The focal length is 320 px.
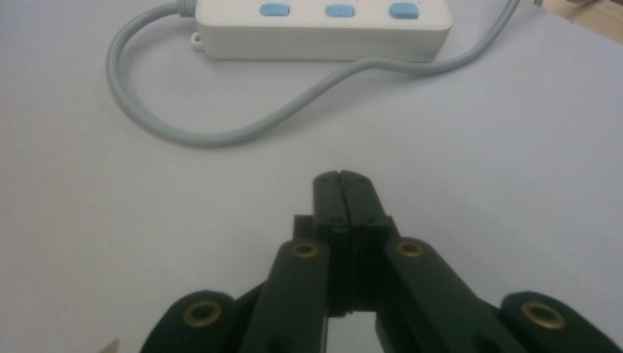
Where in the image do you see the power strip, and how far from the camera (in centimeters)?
[323, 24], 20.0 centimeters

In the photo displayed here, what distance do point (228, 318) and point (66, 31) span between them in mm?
270

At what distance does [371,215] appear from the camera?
0.082m

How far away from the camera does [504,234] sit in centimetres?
17.4

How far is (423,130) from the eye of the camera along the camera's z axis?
204 millimetres

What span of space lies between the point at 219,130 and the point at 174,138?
0.088 ft

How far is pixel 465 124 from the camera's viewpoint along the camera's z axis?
0.679 feet

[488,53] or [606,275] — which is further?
[488,53]

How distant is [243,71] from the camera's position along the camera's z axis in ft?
0.716

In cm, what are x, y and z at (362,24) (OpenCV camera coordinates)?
(3.2, -9.6, 20.2)

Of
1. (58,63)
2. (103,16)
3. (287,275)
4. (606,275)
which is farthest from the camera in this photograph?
(103,16)

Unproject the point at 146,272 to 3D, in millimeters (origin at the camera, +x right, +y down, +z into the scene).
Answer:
(-81, 48, 157)

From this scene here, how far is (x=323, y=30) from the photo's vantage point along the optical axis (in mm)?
201

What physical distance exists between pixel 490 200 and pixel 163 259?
18.1 centimetres

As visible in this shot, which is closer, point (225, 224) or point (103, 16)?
point (225, 224)

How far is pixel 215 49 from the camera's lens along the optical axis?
0.211 m

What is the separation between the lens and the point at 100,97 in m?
0.203

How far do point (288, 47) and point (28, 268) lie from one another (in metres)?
0.188
